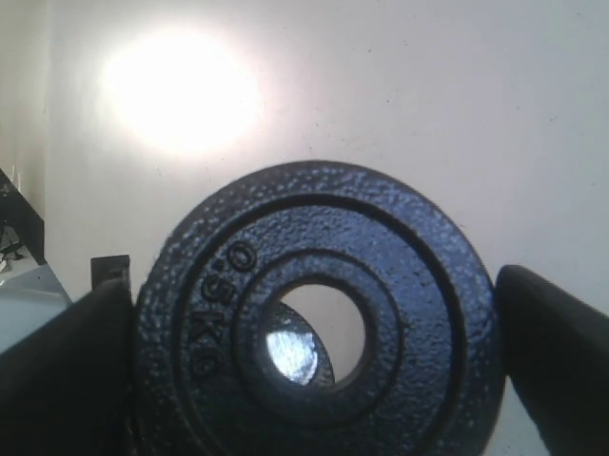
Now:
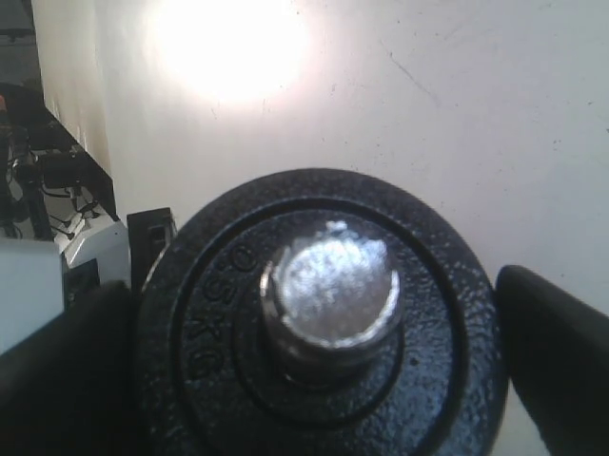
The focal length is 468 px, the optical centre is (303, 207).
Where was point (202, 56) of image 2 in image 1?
[153, 121]
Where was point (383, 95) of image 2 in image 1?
hidden
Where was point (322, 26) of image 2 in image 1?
[260, 116]
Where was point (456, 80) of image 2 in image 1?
hidden
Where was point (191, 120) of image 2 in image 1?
[136, 175]
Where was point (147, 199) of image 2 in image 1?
[79, 245]
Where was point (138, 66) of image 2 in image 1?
[88, 119]
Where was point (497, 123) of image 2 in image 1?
hidden
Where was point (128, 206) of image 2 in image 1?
[58, 250]
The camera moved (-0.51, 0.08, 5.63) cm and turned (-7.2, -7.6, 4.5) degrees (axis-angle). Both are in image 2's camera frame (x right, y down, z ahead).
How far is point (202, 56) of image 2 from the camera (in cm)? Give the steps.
Same point in image 1: (153, 121)
Lens distortion: small
Without the rotation = (153, 121) rotated by (7.2, 7.6, -4.5) degrees = (207, 72)
Disparity in y = 72 - 56 = 16 px
Pixels from centre = 72 - 207 = -135 px
Depth = (focal length * move down - pixels from centre * move ahead) / disparity = (468 * 0.08 - (-135) * 5.63) / 16 = (37.44 - (-760.05)) / 16 = 797.49 / 16 = 49.8 cm
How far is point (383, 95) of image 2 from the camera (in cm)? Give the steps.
Same point in image 1: hidden, so can't triangulate
Estimated depth: about 27.0 cm
